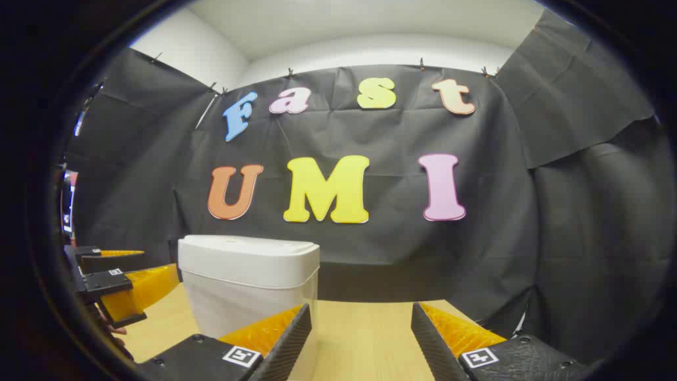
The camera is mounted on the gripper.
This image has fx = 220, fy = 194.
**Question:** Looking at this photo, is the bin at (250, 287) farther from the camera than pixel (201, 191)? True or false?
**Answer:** False.

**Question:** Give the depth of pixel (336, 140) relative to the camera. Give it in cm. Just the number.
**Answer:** 93.0

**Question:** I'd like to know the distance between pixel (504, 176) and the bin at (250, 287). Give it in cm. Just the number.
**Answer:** 93.4

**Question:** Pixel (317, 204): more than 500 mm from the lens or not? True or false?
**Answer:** True.

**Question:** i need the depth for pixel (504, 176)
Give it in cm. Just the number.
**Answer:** 66.3

